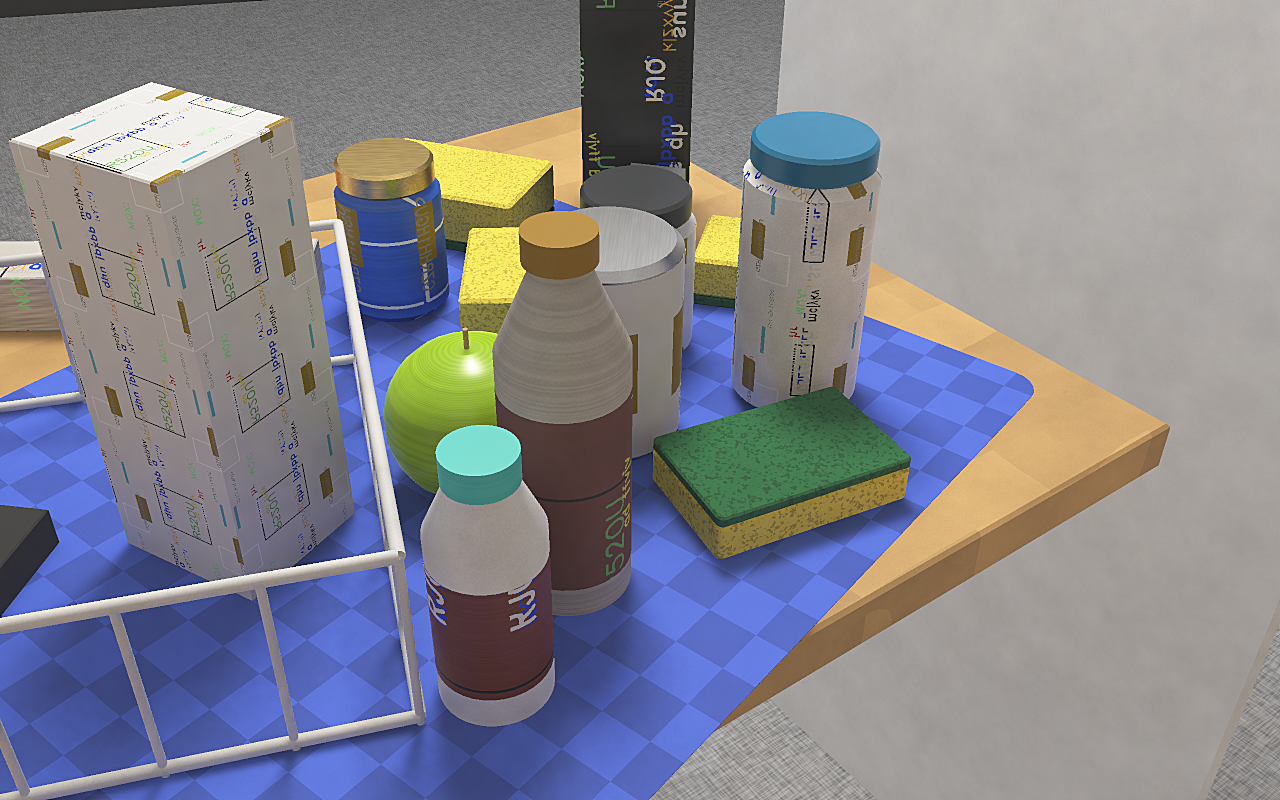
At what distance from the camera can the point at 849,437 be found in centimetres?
60.7

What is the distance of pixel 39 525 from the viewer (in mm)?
560

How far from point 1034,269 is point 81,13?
11.388ft

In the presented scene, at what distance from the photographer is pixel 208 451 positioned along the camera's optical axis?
504 millimetres

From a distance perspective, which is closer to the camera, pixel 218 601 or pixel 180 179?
pixel 180 179

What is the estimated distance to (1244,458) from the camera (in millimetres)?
890

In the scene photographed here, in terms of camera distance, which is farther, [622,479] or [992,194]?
[992,194]

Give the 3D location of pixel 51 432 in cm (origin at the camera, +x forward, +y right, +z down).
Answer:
(64.8, -30.4, 1.7)

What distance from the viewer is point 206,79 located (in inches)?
127.87

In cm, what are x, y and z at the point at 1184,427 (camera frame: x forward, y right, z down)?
(92.2, 40.1, 2.0)

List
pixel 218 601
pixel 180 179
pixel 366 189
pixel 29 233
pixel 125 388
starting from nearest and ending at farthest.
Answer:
1. pixel 180 179
2. pixel 125 388
3. pixel 218 601
4. pixel 366 189
5. pixel 29 233

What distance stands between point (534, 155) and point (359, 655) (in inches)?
19.98

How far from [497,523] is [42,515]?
248mm

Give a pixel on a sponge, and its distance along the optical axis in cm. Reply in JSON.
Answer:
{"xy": [778, 470], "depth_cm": 58.6}

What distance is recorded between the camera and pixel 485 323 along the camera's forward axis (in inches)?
27.19

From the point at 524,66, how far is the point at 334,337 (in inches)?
108.67

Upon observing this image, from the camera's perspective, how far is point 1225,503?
91.6cm

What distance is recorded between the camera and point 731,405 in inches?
26.51
